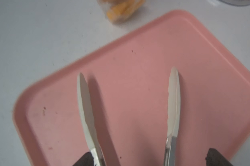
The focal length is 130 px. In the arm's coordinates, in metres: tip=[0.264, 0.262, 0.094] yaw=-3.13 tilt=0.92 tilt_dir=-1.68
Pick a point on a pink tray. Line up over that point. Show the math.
Pink tray: pixel (220, 86)
Where the gripper would land: (134, 156)
Gap right in the picture: about 0.141 m
Gap up in the picture: about 0.097 m
Picture right, in the arm's axes = (cos(yaw), sin(yaw)) = (cos(-3.13), sin(-3.13)) = (-1.000, -0.012)
Picture up, in the arm's axes = (-sin(yaw), cos(yaw)) = (0.012, -1.000)
Move = gap right * picture right + gap up * picture up = 0.141 * (-1.000, -0.012) + 0.097 * (0.012, -1.000) = (-0.140, -0.099) m
Goal = tip + move = (0.264, 0.262) + (-0.140, -0.099) = (0.124, 0.163) m
Distance to move = sqrt((-0.140)^2 + (-0.099)^2) = 0.171 m
Already lined up (within 0.02 m)? 0.171 >= 0.02, so no
